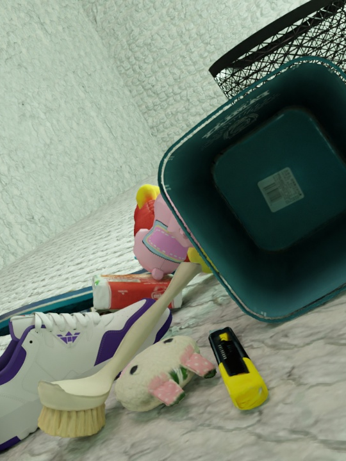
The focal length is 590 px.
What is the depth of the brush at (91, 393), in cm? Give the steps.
Opposite edges: (41, 404), (201, 270)
Actual size across the view ~ 21.4 cm
Size in pixels = sqrt((201 - 41)**2 + (404 - 270)**2) = 209 px
Distance from the camera = focal length * actual size / size in pixels = 590 * 21.4 / 209 = 60.4 cm
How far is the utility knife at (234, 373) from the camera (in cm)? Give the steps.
Opposite edges: (220, 329), (255, 407)
Actual size across the view ~ 7.5 cm
Size in pixels = sqrt((255 - 220)**2 + (407 - 329)**2) = 85 px
Distance from the camera = focal length * actual size / size in pixels = 590 * 7.5 / 85 = 52.1 cm
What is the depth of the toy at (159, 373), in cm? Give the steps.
Opposite edges: (121, 405), (199, 348)
Actual size across the view ~ 8.6 cm
Size in pixels = sqrt((199 - 121)**2 + (405 - 348)**2) = 97 px
Distance from the camera = focal length * actual size / size in pixels = 590 * 8.6 / 97 = 52.3 cm
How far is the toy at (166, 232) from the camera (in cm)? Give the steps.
Opposite edges: (139, 189), (185, 261)
Actual size across the view ~ 10.9 cm
Size in pixels = sqrt((185 - 139)**2 + (261 - 189)**2) = 85 px
Distance from the camera = focal length * actual size / size in pixels = 590 * 10.9 / 85 = 75.7 cm
